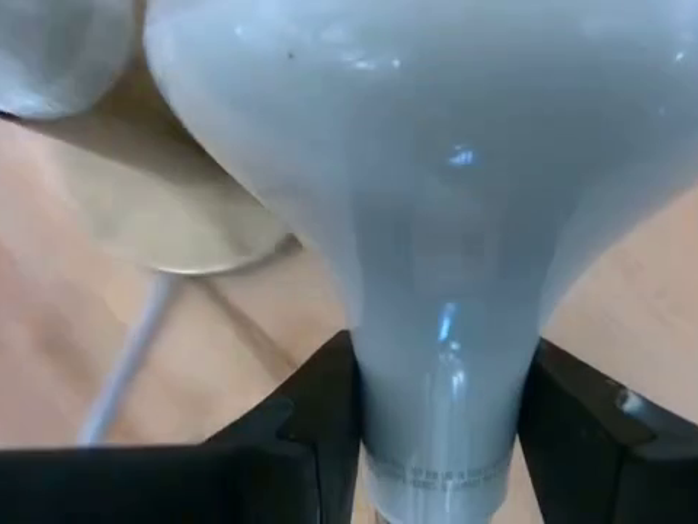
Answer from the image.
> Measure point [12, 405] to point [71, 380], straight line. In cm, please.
2.5 cm
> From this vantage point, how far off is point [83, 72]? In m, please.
0.096 m
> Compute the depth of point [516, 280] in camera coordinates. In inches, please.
2.7 in
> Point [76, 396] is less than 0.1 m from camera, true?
No
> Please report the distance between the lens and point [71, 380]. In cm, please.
17.8 cm
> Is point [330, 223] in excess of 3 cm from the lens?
Yes
